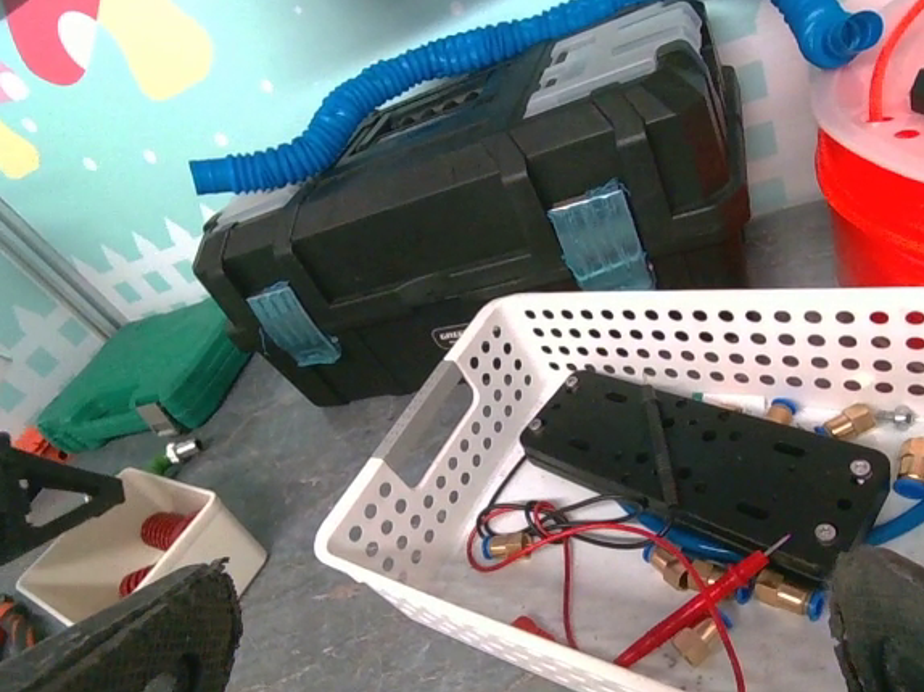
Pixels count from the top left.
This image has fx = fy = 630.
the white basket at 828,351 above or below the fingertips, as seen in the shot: above
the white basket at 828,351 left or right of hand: right
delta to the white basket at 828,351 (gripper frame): right 6.3 inches, down 2.5 inches, forward 8.9 inches
